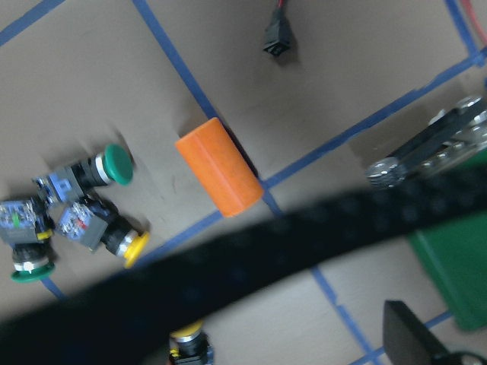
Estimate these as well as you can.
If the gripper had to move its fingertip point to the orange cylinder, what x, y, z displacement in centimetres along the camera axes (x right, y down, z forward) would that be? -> (-4.4, -8.7, 14.4)
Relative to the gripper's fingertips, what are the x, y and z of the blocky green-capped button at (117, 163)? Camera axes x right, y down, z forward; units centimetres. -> (-12.5, -7.6, 14.9)
